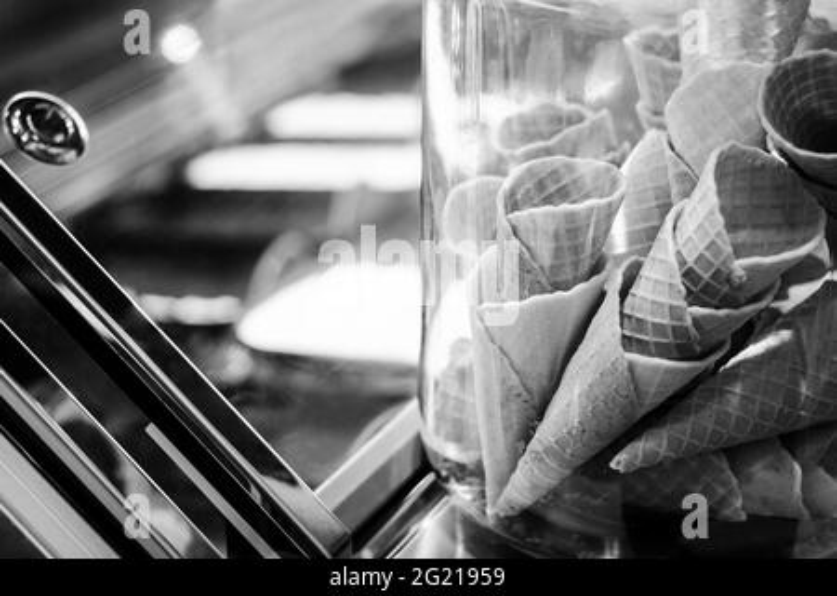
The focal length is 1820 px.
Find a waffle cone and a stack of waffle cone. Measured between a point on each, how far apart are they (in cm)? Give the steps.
Waffle cone: at (521, 364), depth: about 94.1 cm
Stack of waffle cone: at (672, 313), depth: about 90.2 cm
Offset in the image plane: about 7.7 cm
Depth offset = 94.1 - 90.2 = 3.9 cm
Straight-line distance = sqrt(offset in the image plane^2 + depth offset^2) = sqrt(7.7^2 + 3.9^2) = 8.6 cm
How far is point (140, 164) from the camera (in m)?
1.153
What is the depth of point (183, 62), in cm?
121.6
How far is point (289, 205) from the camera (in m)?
1.327
